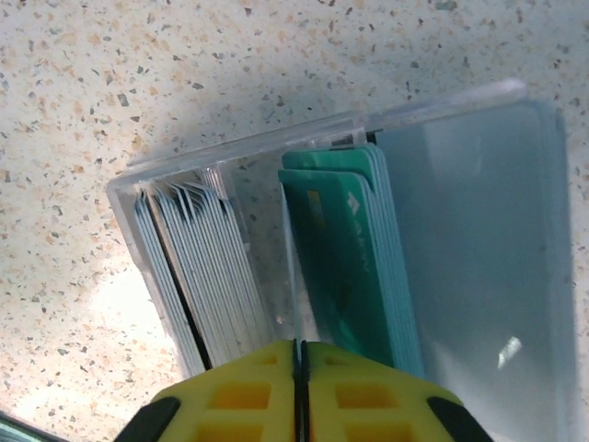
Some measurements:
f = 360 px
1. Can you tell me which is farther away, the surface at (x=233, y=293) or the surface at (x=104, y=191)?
Of the pair the surface at (x=233, y=293) and the surface at (x=104, y=191), the one farther out is the surface at (x=104, y=191).
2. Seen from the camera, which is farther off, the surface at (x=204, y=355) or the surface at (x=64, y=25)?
In terms of distance to the camera, between the surface at (x=204, y=355) and the surface at (x=64, y=25) the larger belongs to the surface at (x=64, y=25).
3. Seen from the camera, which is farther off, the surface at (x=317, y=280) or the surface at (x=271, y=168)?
Comparing the surface at (x=317, y=280) with the surface at (x=271, y=168), the object at greater depth is the surface at (x=271, y=168).
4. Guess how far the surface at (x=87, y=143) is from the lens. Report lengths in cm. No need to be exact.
In this image, the depth of the surface at (x=87, y=143) is roughly 14 centimetres.
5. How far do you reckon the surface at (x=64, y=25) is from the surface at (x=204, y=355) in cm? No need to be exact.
The 3D distance between the surface at (x=64, y=25) and the surface at (x=204, y=355) comes to 12 centimetres.
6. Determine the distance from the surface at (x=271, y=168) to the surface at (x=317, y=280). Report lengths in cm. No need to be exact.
As the crow flies, the surface at (x=271, y=168) to the surface at (x=317, y=280) is 5 centimetres.
